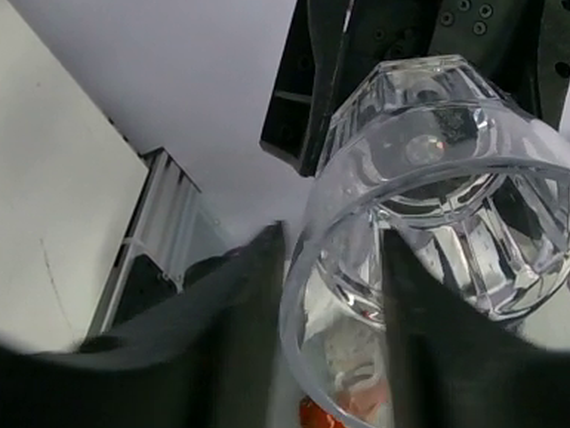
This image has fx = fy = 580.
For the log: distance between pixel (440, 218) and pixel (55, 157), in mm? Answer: Around 530 mm
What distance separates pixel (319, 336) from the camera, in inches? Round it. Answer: Around 6 in
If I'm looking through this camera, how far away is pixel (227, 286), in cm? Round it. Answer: Around 10 cm
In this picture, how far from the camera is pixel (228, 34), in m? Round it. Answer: Around 0.70 m
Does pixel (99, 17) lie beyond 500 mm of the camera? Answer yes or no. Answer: Yes
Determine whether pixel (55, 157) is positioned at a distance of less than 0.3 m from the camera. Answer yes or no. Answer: No
